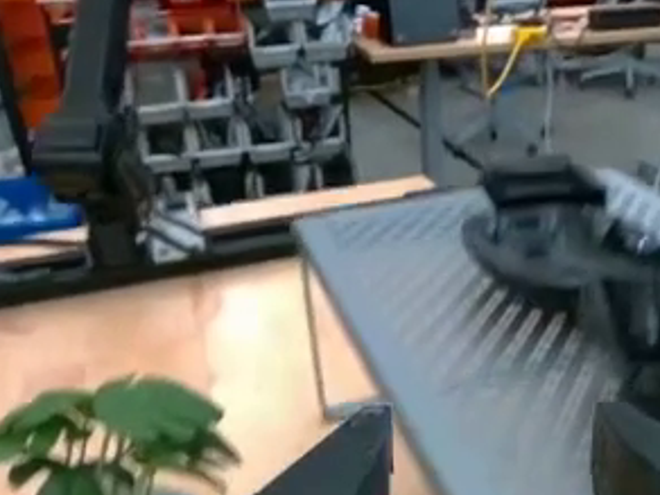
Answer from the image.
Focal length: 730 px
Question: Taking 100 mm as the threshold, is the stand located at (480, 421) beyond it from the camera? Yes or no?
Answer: yes

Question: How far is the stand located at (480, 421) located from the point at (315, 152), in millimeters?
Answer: 2106 mm

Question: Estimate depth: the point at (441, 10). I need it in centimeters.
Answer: 221.5 cm

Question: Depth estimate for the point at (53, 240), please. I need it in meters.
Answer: 0.853 m

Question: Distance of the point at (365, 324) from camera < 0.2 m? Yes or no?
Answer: no

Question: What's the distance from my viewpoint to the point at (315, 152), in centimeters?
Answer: 234.2 cm

